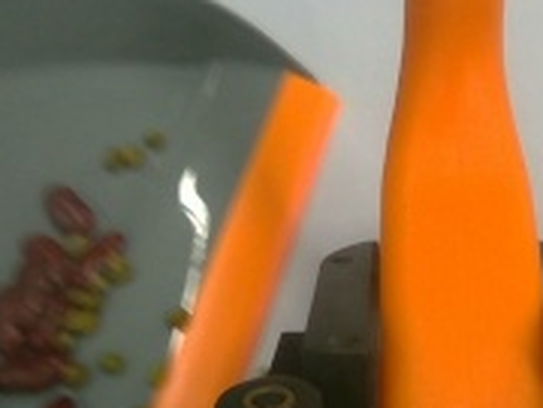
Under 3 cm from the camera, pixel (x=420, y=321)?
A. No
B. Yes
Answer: A
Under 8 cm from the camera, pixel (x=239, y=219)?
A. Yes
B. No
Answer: B
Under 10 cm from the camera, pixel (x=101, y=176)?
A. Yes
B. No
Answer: B
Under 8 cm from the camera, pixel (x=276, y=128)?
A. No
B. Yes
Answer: A
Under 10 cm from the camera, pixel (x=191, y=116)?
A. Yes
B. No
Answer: B
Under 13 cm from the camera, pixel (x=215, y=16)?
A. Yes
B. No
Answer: B
